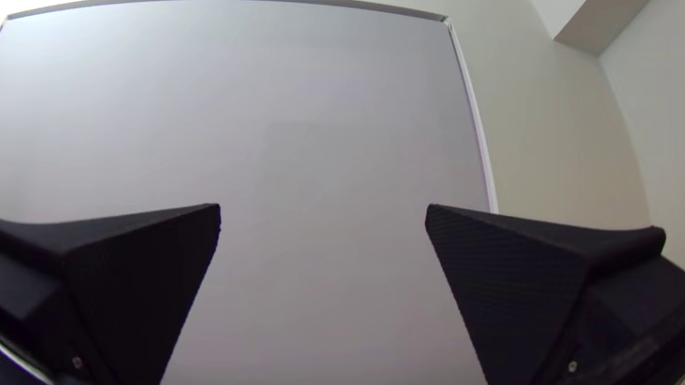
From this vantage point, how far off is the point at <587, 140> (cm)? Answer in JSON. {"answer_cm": 95.3}
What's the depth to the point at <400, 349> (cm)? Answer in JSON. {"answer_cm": 66.6}
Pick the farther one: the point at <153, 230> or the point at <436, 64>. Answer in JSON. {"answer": "point at <436, 64>"}
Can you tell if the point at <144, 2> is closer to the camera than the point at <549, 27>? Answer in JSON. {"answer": true}
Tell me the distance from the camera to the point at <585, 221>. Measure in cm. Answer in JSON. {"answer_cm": 84.1}
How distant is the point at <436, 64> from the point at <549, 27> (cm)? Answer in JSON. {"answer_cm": 76.3}
